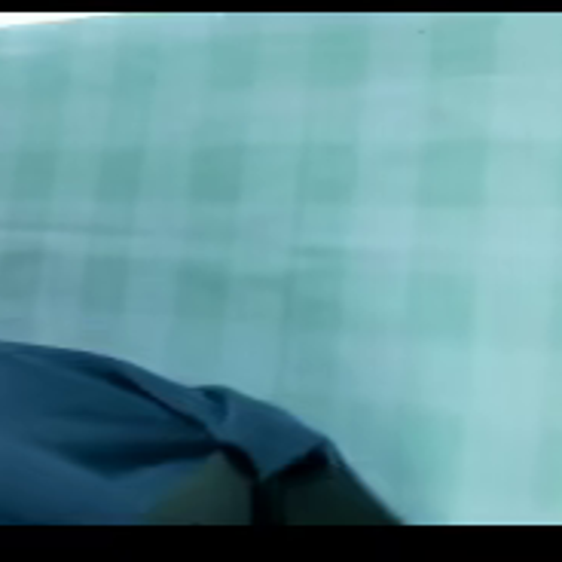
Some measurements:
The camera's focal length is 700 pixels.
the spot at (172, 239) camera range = 19 inches
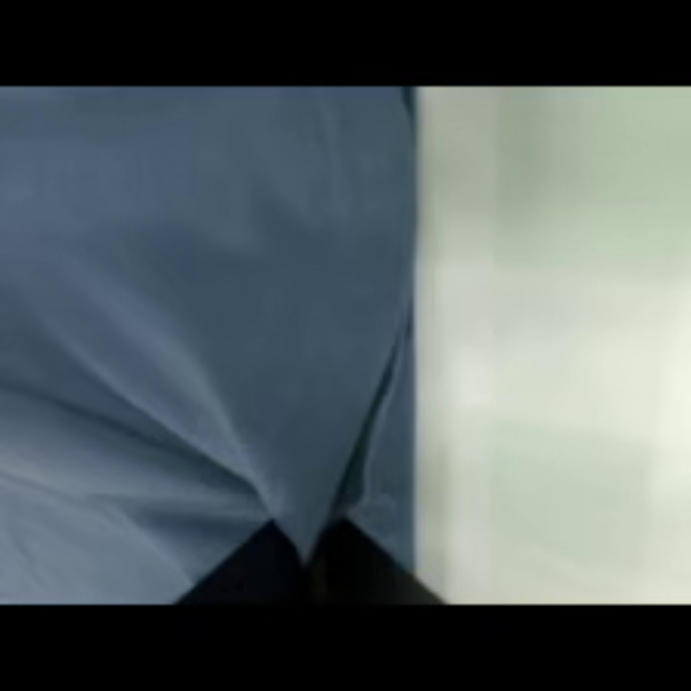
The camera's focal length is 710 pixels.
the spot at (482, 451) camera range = 8 inches
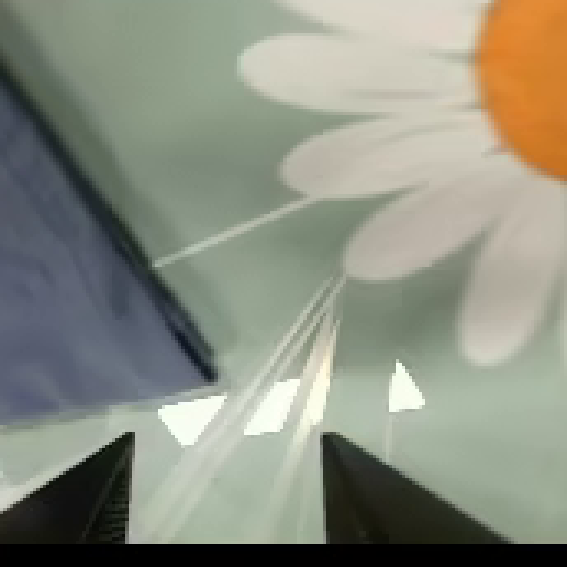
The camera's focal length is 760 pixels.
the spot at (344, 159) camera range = 6 inches
